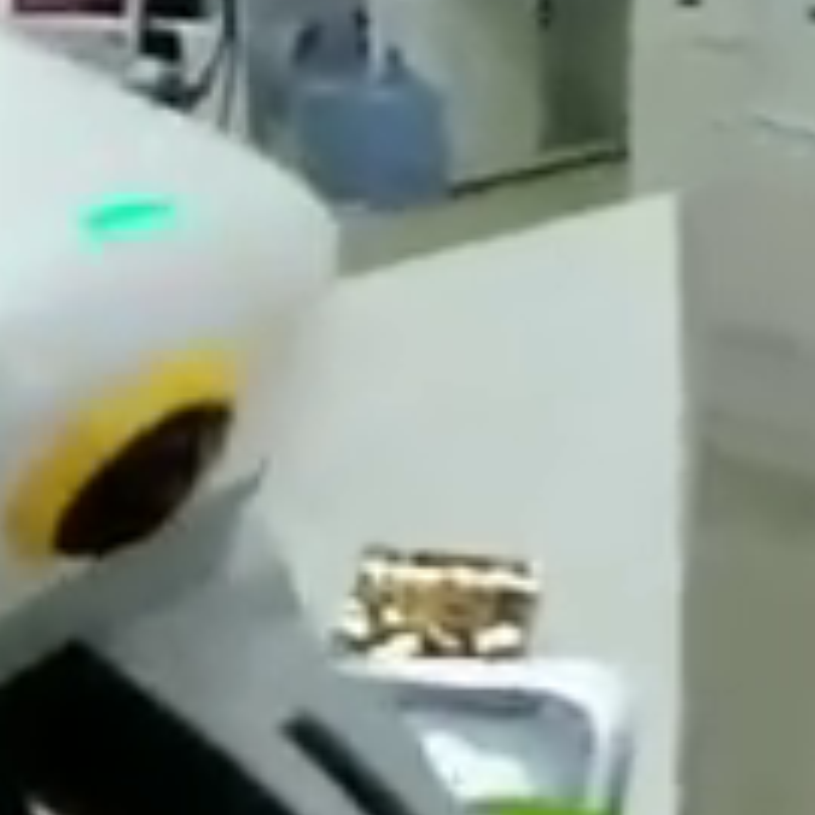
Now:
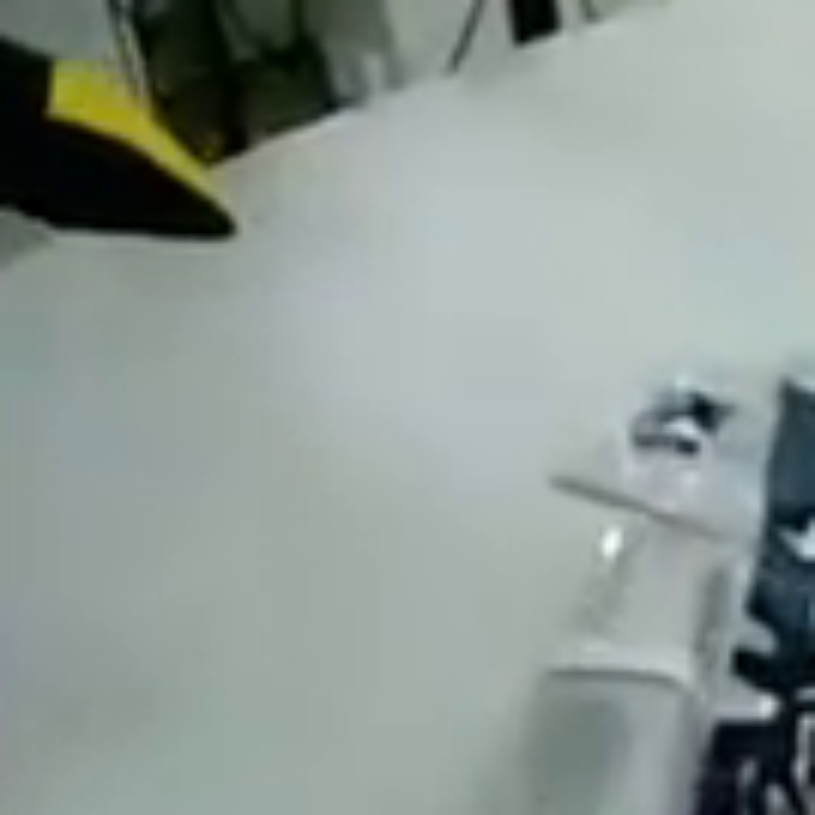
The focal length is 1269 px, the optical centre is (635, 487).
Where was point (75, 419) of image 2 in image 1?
out of view
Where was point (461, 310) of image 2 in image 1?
hidden
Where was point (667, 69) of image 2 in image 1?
hidden
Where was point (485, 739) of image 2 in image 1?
out of view
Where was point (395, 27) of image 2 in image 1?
hidden
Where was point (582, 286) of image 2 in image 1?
hidden
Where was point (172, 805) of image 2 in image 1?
out of view
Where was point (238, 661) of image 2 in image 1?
out of view
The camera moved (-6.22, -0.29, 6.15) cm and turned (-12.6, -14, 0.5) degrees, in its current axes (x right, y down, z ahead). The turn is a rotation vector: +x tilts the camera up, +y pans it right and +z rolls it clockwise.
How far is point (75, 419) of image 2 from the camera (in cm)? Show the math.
Same point in image 1: out of view, so can't triangulate
Depth: about 37.3 cm
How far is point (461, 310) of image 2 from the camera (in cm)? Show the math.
Same point in image 1: hidden, so can't triangulate
Depth: about 38.9 cm
